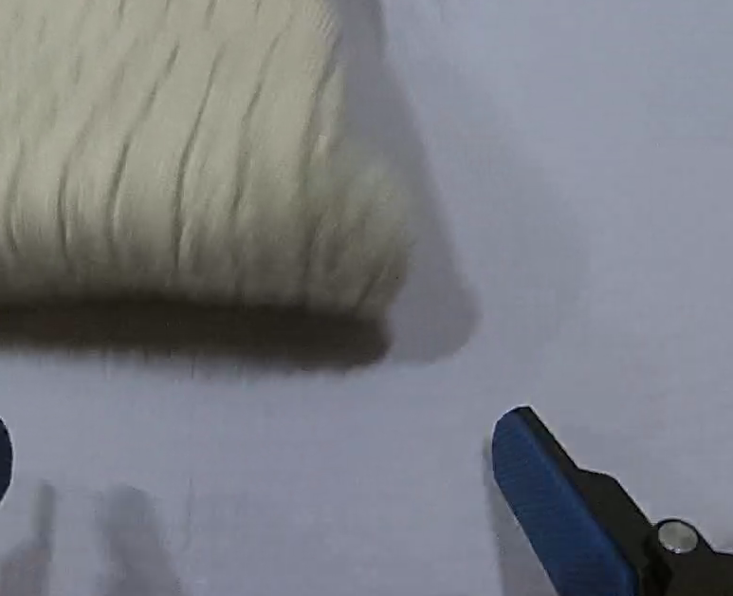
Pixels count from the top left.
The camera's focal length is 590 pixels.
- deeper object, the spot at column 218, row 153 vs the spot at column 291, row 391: The spot at column 291, row 391
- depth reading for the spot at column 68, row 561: 12.0 cm
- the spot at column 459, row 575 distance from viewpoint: 11.5 cm
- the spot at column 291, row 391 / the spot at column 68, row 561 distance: 7.1 cm
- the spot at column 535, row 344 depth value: 14.0 cm
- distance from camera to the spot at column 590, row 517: 8.0 cm
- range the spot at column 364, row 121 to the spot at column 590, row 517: 13.9 cm
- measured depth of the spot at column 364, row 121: 18.1 cm
